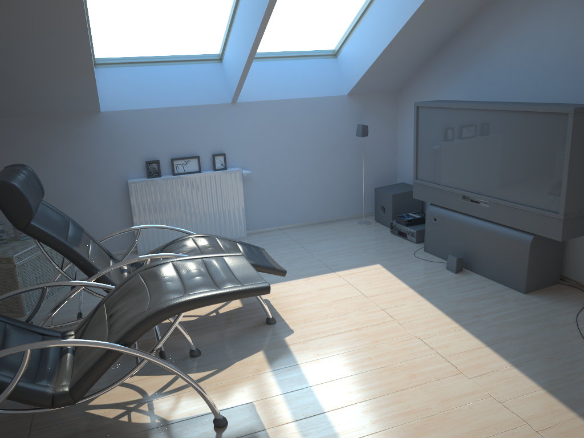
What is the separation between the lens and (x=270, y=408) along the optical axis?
2.77 m

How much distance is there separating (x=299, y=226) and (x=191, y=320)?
2492mm

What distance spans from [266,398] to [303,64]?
4116 mm

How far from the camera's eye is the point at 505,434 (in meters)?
2.48

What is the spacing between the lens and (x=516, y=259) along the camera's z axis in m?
4.01

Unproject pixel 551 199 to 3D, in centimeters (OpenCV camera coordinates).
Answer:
(189, -14, 369)

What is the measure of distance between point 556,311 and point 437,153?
174cm

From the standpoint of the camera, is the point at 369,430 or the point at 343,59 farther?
the point at 343,59

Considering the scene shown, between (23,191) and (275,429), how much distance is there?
199 centimetres

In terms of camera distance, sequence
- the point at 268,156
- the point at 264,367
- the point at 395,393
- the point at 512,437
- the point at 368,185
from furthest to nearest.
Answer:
1. the point at 368,185
2. the point at 268,156
3. the point at 264,367
4. the point at 395,393
5. the point at 512,437

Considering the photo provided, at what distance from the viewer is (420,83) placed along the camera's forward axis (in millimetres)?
5681

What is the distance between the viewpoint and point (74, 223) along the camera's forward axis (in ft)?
12.2

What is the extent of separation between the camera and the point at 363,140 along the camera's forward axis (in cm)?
581

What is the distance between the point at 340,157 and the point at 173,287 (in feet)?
12.2

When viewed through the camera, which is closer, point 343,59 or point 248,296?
point 248,296

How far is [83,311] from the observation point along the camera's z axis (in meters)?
4.09

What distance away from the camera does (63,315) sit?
404 centimetres

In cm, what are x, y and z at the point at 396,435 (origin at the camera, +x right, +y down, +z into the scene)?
(52, 108, 252)

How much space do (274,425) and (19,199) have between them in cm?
196

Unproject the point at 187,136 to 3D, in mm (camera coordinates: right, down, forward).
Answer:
(-1107, -883, 5379)

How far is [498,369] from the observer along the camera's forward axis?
3013 millimetres

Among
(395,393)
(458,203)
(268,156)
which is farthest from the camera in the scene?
(268,156)

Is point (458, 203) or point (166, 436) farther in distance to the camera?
point (458, 203)
